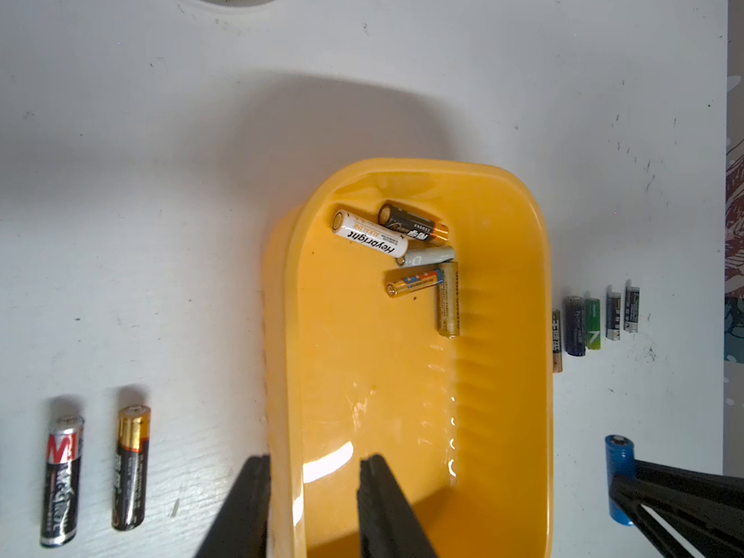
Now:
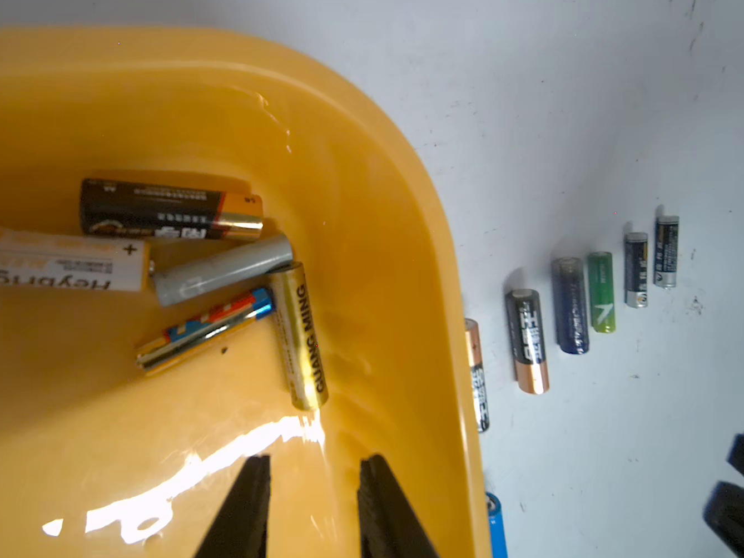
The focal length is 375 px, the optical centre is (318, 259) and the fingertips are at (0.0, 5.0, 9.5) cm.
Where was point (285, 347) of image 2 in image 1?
[445, 301]
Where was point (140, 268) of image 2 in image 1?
[405, 245]
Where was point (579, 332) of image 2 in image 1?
[580, 341]
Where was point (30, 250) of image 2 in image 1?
[374, 228]
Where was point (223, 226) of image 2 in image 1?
[433, 235]
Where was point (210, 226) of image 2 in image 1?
[429, 234]
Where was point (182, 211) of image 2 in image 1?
[422, 225]
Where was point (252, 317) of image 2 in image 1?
[435, 282]
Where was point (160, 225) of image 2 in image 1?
[413, 229]
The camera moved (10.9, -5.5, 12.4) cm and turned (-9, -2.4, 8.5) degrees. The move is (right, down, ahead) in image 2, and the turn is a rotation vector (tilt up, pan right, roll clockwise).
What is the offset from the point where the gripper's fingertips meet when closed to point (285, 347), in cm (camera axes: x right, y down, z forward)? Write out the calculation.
Match in image 1: (445, 301)
Lens distortion: small
Without the rotation = (445, 301) rotated by (9, 2.4, -8.5) degrees = (463, 222)
Parallax in x = 463 - 285 = 178 px
Pixels from centre = 463 - 318 = 145 px
Depth = (focal length * move right - pixels from centre * move ahead) / parallax = (375 * 10.9 - 145 * 12.4) / 178 = (4087.5 - 1798) / 178 = 2289.5 / 178 = 12.9 cm
Right of the camera ~ -1.1 cm
Down from the camera ~ 2.8 cm
From the fingertips = (right, down, depth) - fingertips = (-1.1, 2.8, 12.9) - (0.0, 5.0, 9.5) = (-1.1, -2.2, 3.4) cm
Would closing now pinch that exact spot? no
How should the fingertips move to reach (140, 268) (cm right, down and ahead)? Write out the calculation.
Match in image 1: (405, 245)
Lens distortion: small
Without the rotation = (405, 245) rotated by (9, 2.4, -8.5) degrees = (416, 170)
Parallax in x = 416 - 140 = 276 px
Pixels from centre = 416 - 318 = 98 px
Depth = (focal length * move right - pixels from centre * move ahead) / parallax = (375 * 10.9 - 98 * 12.4) / 276 = (4087.5 - 1215.2) / 276 = 2872.3 / 276 = 10.4 cm
Right of the camera = (x - centre x) * depth / focal length = (140 - 318) * 10.4 / 375 = -4.9 cm
Down from the camera = (y - centre y) * depth / focal length = (268 - 259) * 10.4 / 375 = 0.2 cm
From the fingertips = (right, down, depth) - fingertips = (-4.9, 0.2, 10.4) - (0.0, 5.0, 9.5) = (-4.9, -4.8, 0.9) cm
Would closing now pinch that exact spot? no
